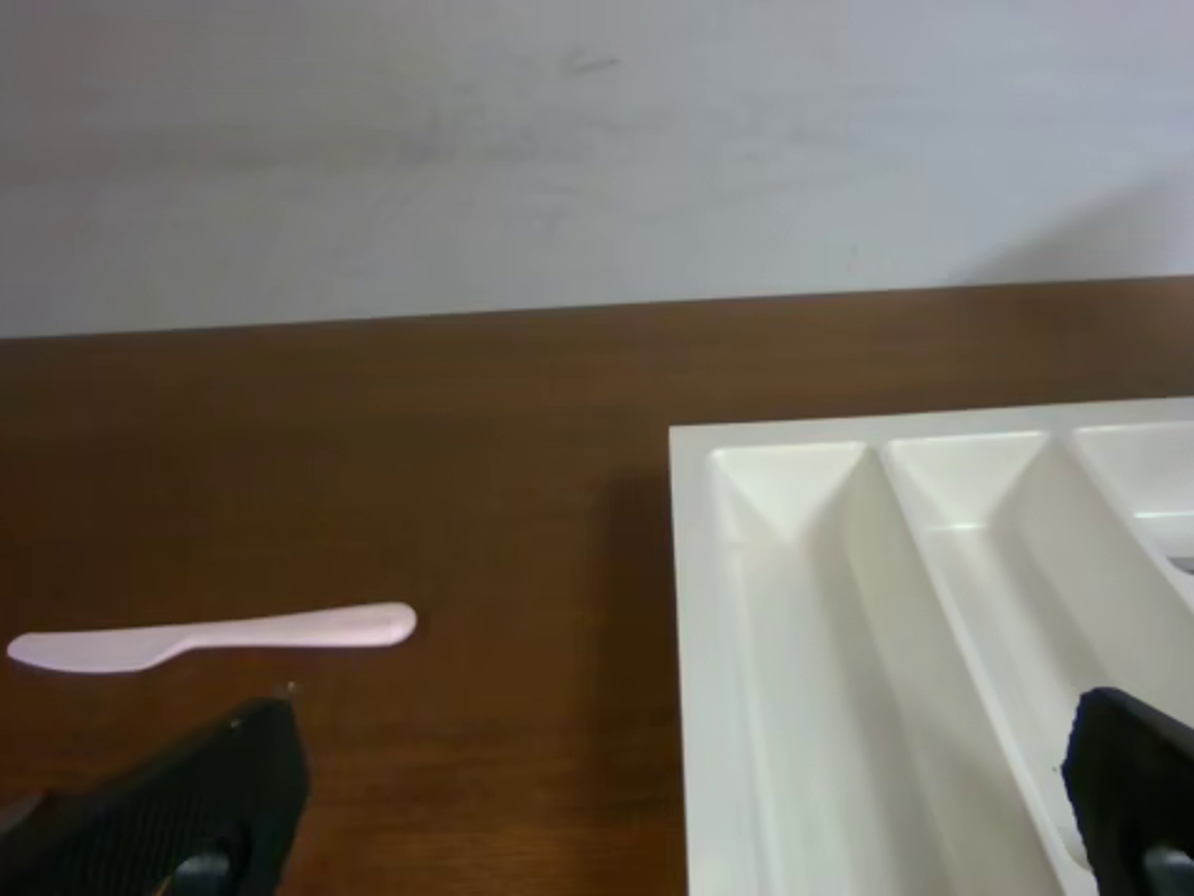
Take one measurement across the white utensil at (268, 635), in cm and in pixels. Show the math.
Physical size ≈ 17.0 cm
Opposite edges: (14, 657), (413, 623)
Size in the image = √((413 - 14)² + (657 - 623)²) = 400 px
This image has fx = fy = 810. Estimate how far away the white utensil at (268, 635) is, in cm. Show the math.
Distance = focal length × physical size / size in the image = 810 × 17.0 / 400 = 34.4 cm
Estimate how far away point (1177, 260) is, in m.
0.62
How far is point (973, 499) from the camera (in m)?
0.38
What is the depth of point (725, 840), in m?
0.21
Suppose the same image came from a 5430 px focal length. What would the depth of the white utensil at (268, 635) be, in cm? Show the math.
Distance = focal length × physical size / size in the image = 5430 × 17.0 / 400 = 230.8 cm
